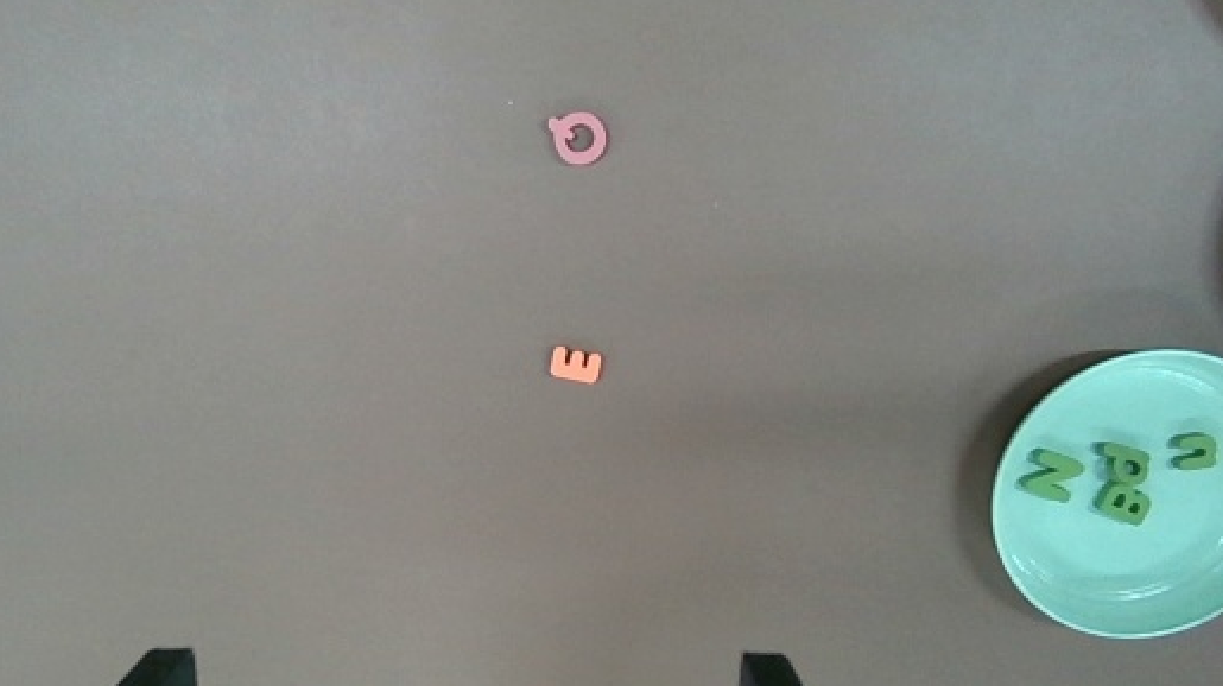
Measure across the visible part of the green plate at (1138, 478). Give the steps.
Physical size ≈ 19.5 cm
Edge pixels: (1135, 354), (1135, 637)
Size in pixels = 637 − 354 = 283 px
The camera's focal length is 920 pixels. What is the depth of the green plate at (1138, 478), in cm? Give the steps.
Depth = focal length × physical size / size in pixels = 920 × 19.5 / 283 = 63.4 cm
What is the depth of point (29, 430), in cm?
64.5
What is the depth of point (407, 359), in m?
0.623
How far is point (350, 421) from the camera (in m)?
0.634
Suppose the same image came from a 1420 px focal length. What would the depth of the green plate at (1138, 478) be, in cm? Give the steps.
Depth = focal length × physical size / size in pixels = 1420 × 19.5 / 283 = 97.8 cm
